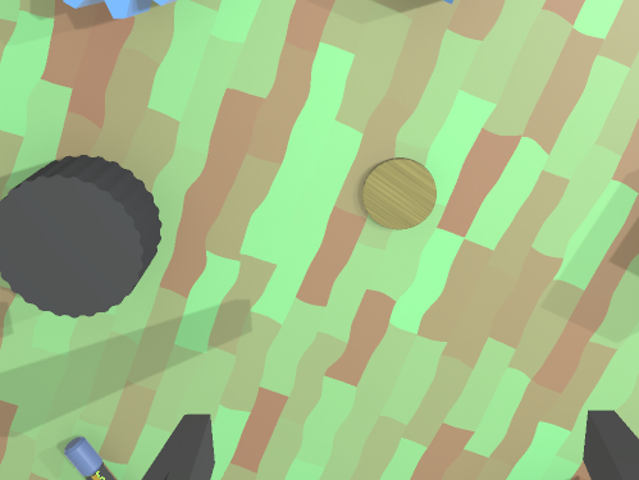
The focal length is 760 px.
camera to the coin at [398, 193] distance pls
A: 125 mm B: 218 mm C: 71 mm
B: 218 mm
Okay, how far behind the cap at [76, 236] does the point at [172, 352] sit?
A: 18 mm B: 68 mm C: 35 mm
C: 35 mm
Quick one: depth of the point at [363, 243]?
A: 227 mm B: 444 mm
A: 227 mm
